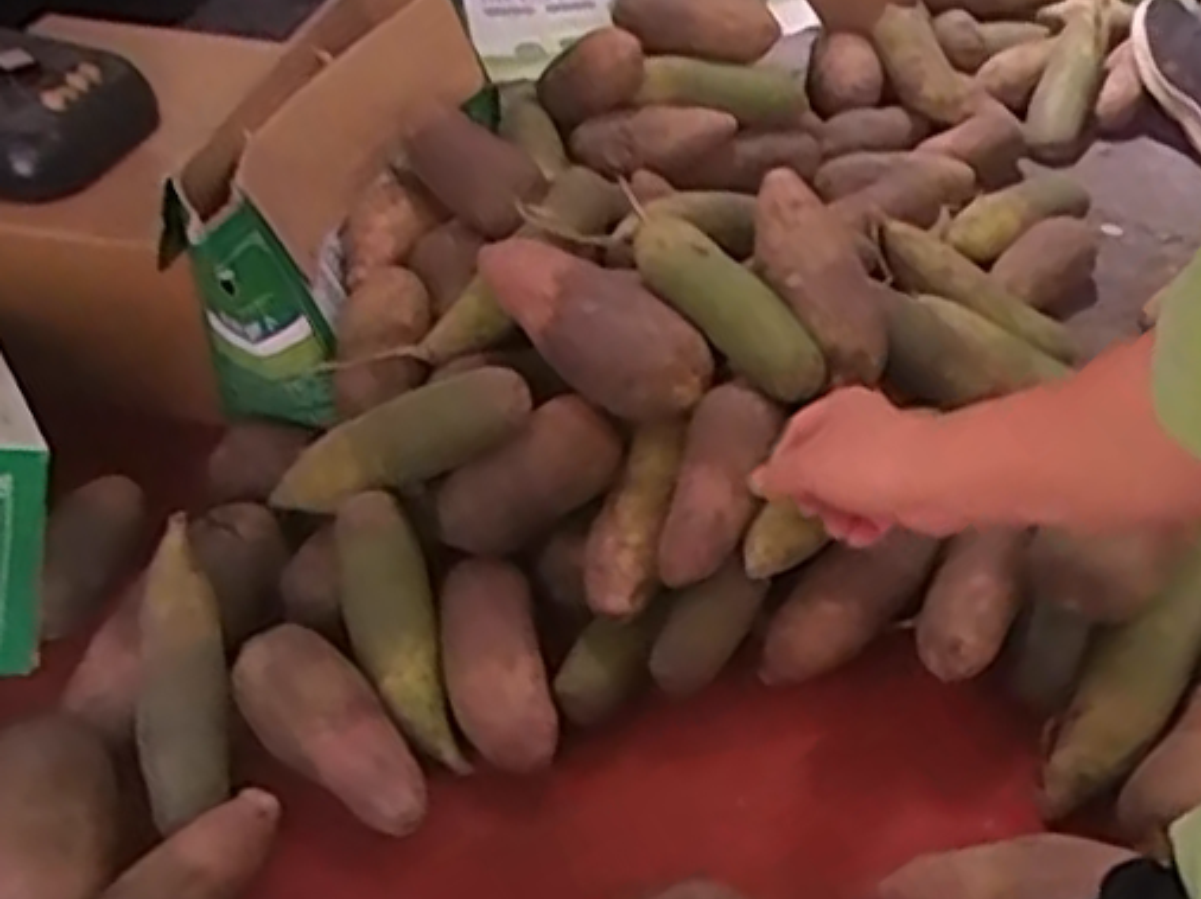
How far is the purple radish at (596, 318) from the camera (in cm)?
89.5
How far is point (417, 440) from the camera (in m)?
0.87
